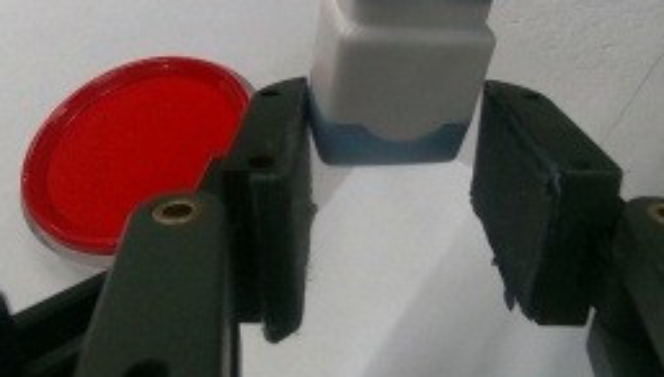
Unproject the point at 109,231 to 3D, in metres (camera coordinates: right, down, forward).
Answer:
(-0.064, 0.012, 0.166)

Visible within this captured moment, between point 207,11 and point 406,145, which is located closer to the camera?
point 406,145

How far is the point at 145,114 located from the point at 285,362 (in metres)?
0.10

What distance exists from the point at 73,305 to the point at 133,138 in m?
0.12

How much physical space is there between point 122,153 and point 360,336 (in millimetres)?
96

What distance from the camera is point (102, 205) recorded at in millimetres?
172

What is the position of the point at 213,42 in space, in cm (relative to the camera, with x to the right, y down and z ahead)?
(-4.7, -5.8, 22.5)

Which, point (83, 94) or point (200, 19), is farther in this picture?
point (200, 19)

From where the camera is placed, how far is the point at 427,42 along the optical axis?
78 mm

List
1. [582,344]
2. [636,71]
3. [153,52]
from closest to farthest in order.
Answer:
[582,344] < [636,71] < [153,52]

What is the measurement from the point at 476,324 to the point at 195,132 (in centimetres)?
10.4

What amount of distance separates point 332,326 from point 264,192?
0.09 m

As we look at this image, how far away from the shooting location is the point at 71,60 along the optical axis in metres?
0.23

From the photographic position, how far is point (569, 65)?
189 mm

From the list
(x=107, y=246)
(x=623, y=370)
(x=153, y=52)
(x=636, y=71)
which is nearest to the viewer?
(x=623, y=370)

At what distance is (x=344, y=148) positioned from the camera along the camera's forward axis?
88 mm

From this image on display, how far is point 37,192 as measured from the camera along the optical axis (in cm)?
17.7

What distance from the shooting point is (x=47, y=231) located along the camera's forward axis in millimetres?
168

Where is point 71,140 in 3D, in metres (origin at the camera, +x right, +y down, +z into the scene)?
(-0.086, -0.016, 0.189)

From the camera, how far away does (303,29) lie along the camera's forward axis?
0.22 m

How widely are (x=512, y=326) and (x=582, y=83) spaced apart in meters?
0.09

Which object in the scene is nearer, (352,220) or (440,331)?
(440,331)

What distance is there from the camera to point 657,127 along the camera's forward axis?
0.558 feet
